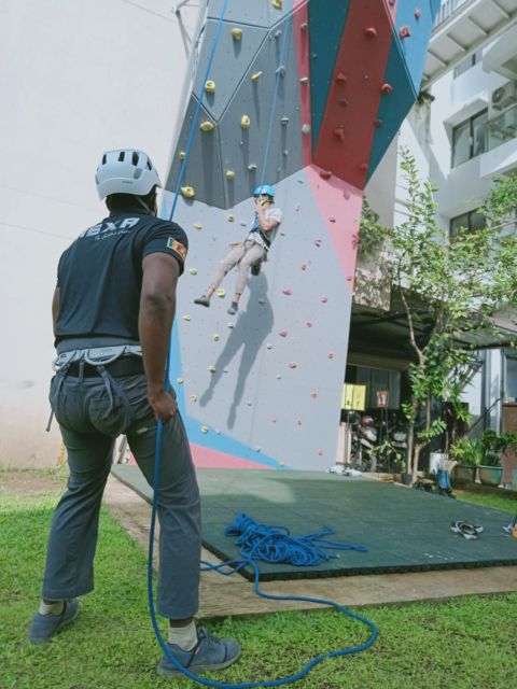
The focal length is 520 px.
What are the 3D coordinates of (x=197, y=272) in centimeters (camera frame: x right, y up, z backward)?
(-61, 72, -521)

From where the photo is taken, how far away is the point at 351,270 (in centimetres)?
628

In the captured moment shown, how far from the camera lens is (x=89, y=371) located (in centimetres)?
152

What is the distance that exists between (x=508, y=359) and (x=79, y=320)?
12224 millimetres

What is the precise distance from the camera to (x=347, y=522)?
320cm

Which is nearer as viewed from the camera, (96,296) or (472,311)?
(96,296)

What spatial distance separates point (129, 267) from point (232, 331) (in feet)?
12.6

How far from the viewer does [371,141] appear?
6.20 meters

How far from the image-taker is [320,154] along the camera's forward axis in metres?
6.00

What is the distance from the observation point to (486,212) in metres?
7.08

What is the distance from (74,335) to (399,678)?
1361mm

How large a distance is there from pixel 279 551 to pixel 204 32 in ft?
16.4

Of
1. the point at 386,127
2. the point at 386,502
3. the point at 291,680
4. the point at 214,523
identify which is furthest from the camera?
the point at 386,127

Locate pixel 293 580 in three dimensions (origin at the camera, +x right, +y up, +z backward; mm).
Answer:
(145, -981, -2150)

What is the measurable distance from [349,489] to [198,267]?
257 cm

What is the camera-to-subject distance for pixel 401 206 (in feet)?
34.6

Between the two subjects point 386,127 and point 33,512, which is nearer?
point 33,512

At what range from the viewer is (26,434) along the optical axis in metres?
4.97

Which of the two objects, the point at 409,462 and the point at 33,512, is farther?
the point at 409,462

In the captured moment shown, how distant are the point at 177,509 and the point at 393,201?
7670 mm

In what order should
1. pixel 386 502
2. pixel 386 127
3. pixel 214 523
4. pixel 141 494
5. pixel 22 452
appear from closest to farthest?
1. pixel 214 523
2. pixel 141 494
3. pixel 386 502
4. pixel 22 452
5. pixel 386 127

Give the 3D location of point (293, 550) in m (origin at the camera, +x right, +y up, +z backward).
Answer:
(0.16, -0.92, -2.31)

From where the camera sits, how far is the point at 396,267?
283 inches
